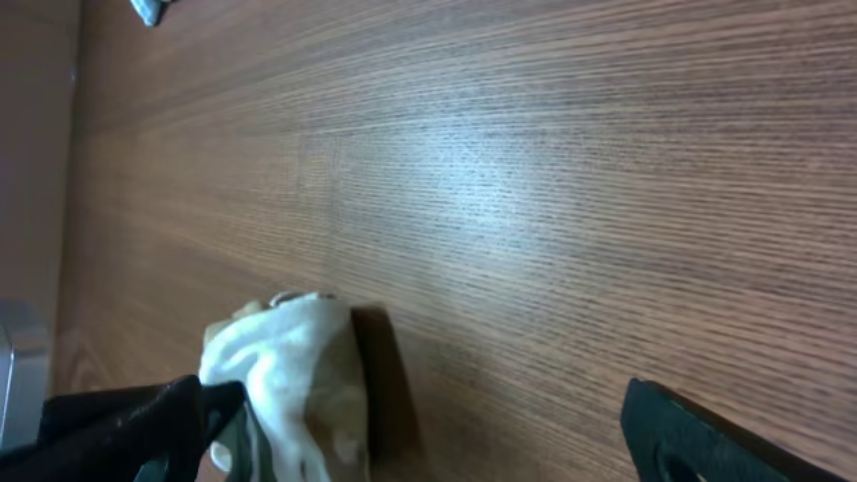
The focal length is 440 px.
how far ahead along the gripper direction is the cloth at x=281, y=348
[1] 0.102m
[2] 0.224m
[1] 0.102m
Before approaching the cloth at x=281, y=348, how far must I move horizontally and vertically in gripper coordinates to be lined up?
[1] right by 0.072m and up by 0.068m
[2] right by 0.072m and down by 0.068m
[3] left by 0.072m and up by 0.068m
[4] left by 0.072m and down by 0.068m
[4] left by 0.072m and down by 0.068m
